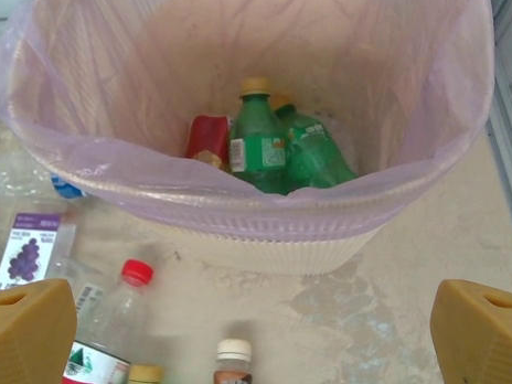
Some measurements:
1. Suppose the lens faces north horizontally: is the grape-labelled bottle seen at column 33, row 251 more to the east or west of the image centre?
west
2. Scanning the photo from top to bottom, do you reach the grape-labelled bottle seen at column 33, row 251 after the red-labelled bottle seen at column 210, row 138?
yes
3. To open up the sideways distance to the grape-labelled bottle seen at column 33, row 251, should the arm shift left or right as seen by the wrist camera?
right
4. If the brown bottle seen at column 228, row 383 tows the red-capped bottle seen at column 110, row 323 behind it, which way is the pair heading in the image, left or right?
right
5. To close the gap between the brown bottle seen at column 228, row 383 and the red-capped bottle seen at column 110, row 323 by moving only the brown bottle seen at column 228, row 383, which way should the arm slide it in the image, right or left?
left
